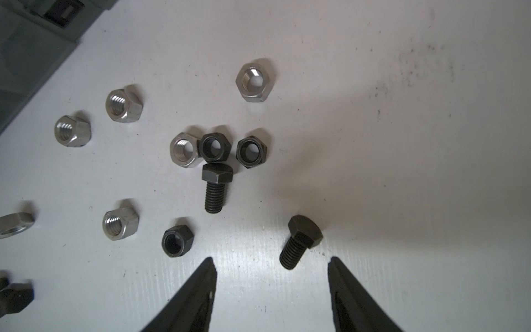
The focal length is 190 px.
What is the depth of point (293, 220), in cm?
13.8
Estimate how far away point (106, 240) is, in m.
0.17
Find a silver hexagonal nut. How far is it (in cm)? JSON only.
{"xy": [253, 81], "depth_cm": 14.8}
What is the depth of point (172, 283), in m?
0.16
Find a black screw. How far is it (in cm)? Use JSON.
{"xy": [307, 235], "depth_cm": 12.6}
